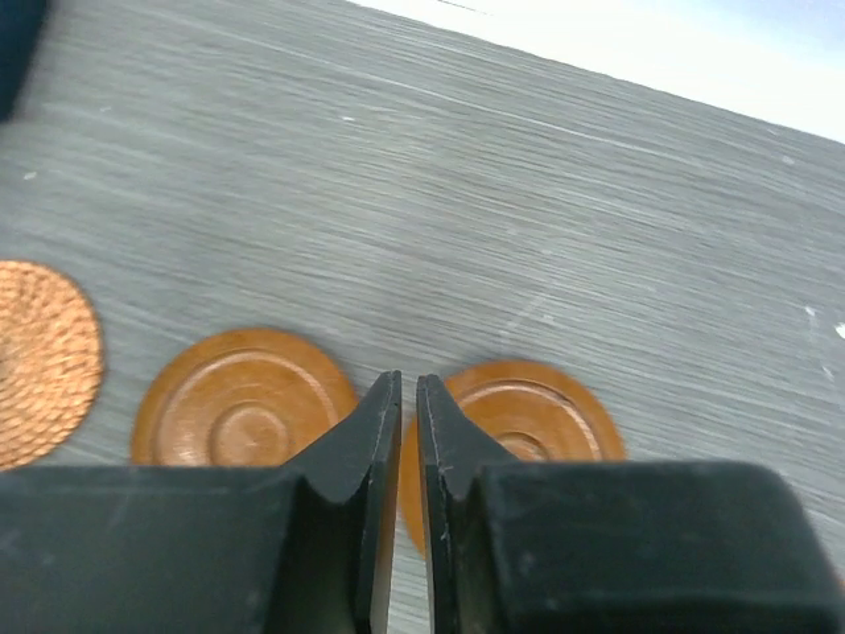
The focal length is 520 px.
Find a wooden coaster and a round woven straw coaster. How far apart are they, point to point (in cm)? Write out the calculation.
Wooden coaster: at (247, 396), depth ≈ 24.6 cm
Round woven straw coaster: at (50, 349), depth ≈ 25.2 cm
Offset in the image plane ≈ 10.2 cm
Depth offset = 25.2 − 24.6 = 0.6 cm
Distance = √(offset in the image plane² + depth offset²) = √(10.2² + 0.6²) = 10.2 cm
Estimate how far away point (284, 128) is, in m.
0.28
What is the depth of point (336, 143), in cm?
28.0
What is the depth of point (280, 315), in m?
0.26
